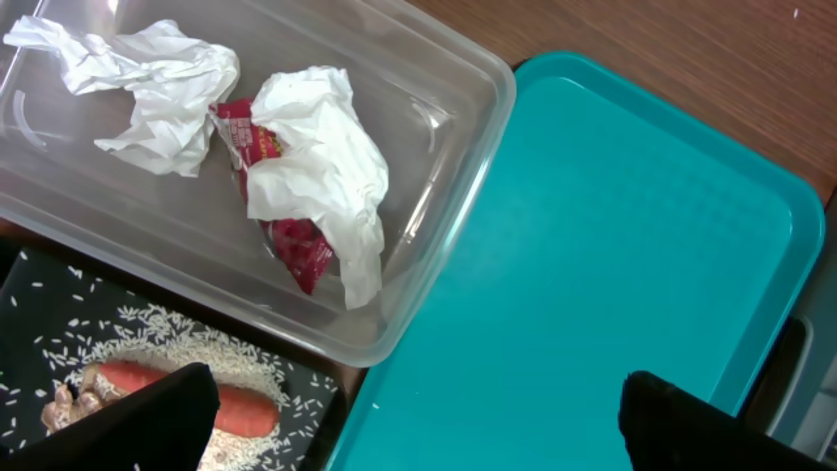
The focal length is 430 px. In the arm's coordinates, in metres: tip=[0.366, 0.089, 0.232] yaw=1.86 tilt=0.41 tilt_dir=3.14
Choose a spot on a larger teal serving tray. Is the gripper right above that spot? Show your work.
Larger teal serving tray: pixel (628, 262)
Spot straight below the gripper: (381, 266)
Gap right in the picture ≈ 0.206 m
Gap up in the picture ≈ -0.002 m
Picture right, in the arm's axes = (cos(yaw), sin(yaw)) = (cos(1.86), sin(1.86)) = (-0.285, 0.958)
Picture up, in the arm's axes = (-sin(yaw), cos(yaw)) = (-0.958, -0.285)
Move = gap right × picture right + gap up × picture up = 0.206 × (-0.285, 0.958) + (-0.002) × (-0.958, -0.285) = (-0.057, 0.198) m
Goal = tip + move = (0.366, 0.089) + (-0.057, 0.198) = (0.309, 0.287) m
Length of the move = √((-0.057)² + 0.198²) = 0.206 m
Lined up (within 0.02 m)? 0.206 ≥ 0.02, so no
